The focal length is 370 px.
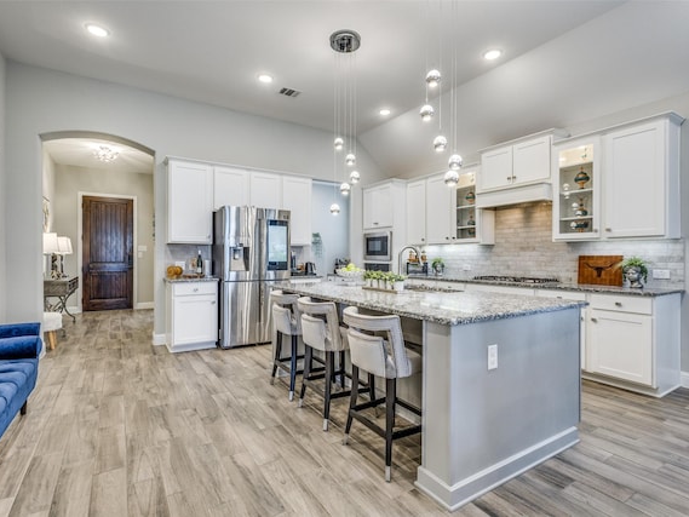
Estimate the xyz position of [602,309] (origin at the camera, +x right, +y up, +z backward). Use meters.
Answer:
(2.44, -0.48, -3.57)

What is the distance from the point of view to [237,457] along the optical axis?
2.29 meters

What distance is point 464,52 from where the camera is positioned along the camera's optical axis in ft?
12.9

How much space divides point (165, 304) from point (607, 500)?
4934 mm

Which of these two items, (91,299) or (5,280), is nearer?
(5,280)

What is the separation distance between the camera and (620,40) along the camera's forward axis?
11.2 ft

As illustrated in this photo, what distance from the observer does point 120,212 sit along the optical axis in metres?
8.09

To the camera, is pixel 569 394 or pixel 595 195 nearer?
pixel 569 394

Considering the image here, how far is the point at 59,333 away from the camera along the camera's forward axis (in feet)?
18.7

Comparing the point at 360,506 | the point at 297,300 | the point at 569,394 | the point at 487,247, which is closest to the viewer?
the point at 360,506

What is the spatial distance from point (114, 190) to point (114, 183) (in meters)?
0.16

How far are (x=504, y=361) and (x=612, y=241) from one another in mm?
2773

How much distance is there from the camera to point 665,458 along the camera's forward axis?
231 centimetres

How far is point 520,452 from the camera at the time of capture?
7.19 feet

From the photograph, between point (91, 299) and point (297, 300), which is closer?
point (297, 300)

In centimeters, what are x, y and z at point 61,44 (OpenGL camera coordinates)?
(-293, 222, -385)

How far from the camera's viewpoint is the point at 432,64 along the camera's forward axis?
4.23 metres

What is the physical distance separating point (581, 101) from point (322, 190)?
4.15m

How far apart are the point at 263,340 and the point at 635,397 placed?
4093 mm

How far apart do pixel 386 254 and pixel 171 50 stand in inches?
163

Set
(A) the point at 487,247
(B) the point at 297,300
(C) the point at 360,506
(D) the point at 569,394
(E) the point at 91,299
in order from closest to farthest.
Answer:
(C) the point at 360,506
(D) the point at 569,394
(B) the point at 297,300
(A) the point at 487,247
(E) the point at 91,299

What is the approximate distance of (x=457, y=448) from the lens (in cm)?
189

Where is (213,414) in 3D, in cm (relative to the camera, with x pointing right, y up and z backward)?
(-101, -121, -289)
